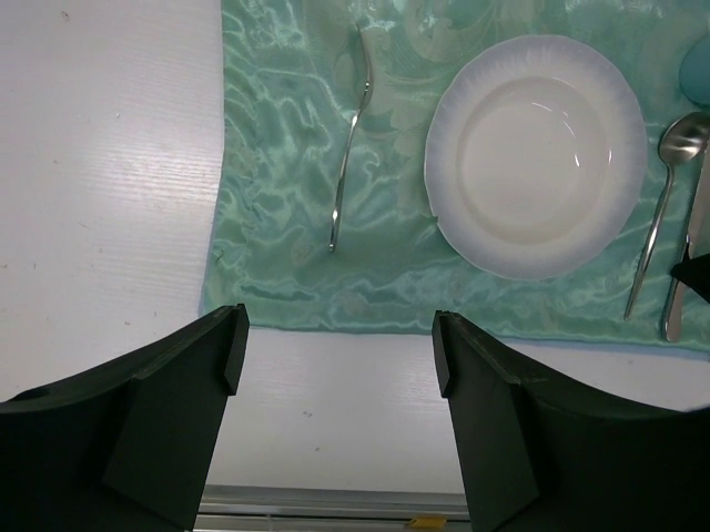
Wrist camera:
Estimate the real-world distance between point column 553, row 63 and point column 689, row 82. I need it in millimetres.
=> 152
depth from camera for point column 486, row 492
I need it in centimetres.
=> 9.9
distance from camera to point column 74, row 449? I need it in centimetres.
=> 6.5
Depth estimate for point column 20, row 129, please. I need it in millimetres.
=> 354
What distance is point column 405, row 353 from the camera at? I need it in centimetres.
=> 43.2
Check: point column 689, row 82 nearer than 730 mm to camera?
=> yes
